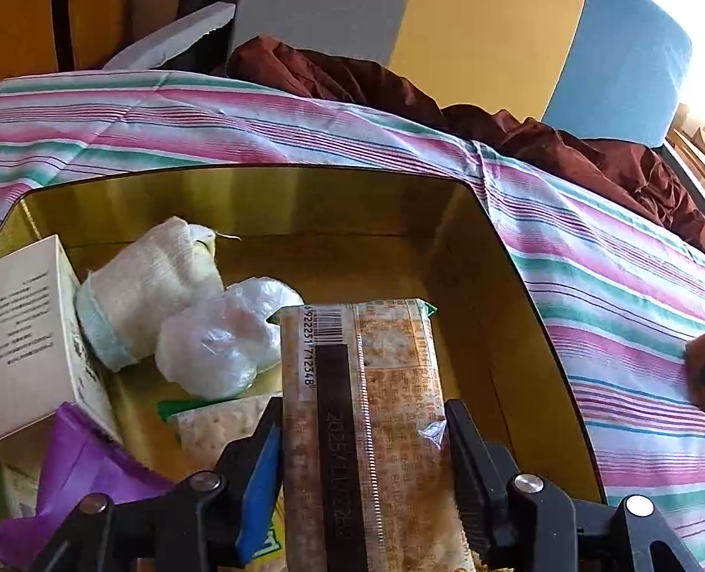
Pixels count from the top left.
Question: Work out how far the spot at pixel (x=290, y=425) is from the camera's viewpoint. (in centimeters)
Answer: 10.0 cm.

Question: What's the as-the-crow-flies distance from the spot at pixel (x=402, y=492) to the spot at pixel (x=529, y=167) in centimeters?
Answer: 37.6 cm.

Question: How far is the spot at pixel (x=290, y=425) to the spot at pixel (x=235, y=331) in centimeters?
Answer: 6.5 cm.

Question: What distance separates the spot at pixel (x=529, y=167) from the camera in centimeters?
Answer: 36.8 cm.

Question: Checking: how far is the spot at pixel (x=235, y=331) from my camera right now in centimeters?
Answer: 15.3 cm.

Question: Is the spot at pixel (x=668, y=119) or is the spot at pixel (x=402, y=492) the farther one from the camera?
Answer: The spot at pixel (x=668, y=119).

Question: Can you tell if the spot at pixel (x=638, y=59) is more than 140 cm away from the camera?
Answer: No.

